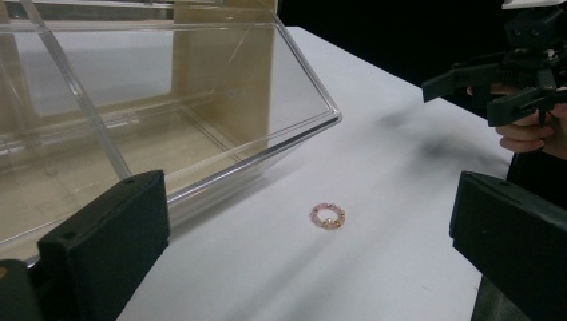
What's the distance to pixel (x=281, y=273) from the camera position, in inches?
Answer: ~7.2 in
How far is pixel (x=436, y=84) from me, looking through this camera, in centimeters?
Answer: ~33.4 cm
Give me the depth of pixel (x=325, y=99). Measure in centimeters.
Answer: ~18.7 cm
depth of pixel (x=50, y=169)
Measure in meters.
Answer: ~0.188 m
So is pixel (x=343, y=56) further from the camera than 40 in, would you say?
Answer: no
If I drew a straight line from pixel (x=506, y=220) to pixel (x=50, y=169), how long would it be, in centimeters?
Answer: ~23.9 cm
